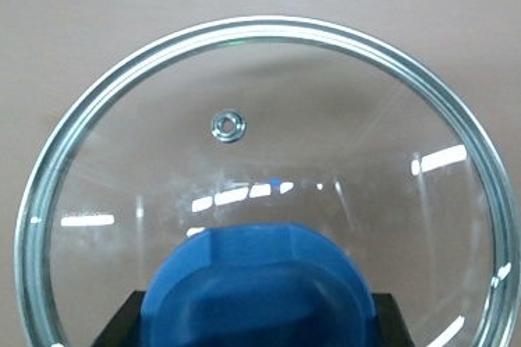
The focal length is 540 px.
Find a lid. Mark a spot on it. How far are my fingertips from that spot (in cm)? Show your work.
Where the fingertips would meet: pixel (261, 316), depth ≈ 16.4 cm
Lid: pixel (240, 120), depth ≈ 34.3 cm
Ahead = object depth - fingertip depth = 34.3 - 16.4 = 17.9 cm
Right of the fingertips ≈ -2.5 cm
Down from the fingertips ≈ -5.7 cm
Total distance = √(ahead² + right² + down²) = √(17.9² + (-2.5)² + (-5.7)²) = 19.0 cm
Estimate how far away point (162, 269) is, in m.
0.139
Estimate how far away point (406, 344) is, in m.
0.126
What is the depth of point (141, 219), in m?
0.329
